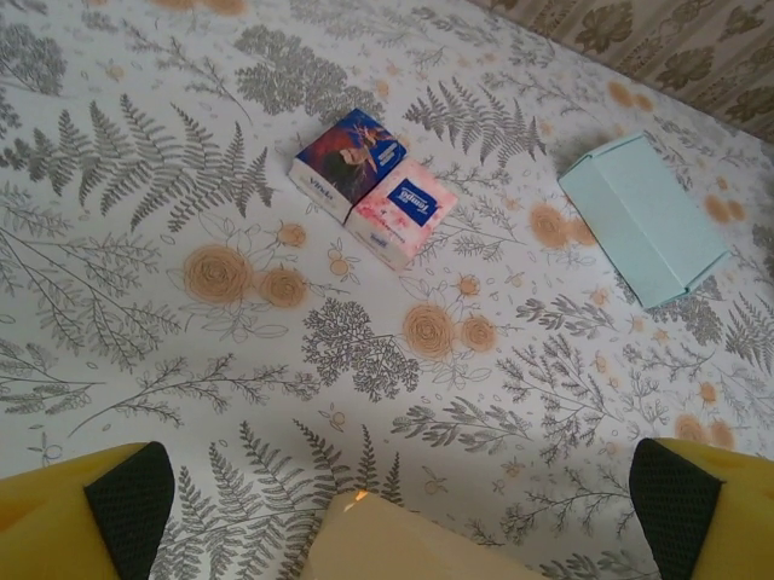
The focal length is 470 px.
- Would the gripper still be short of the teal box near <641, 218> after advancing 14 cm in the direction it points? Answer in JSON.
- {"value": true}
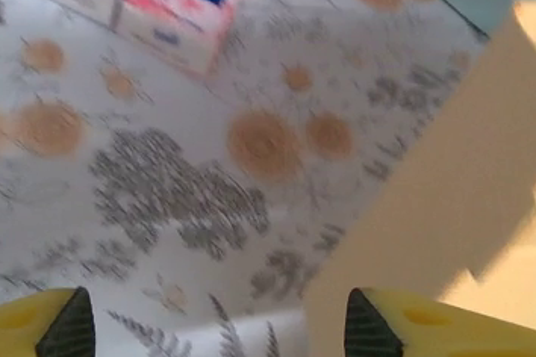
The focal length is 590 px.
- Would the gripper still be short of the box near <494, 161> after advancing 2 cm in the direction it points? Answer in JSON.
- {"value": true}
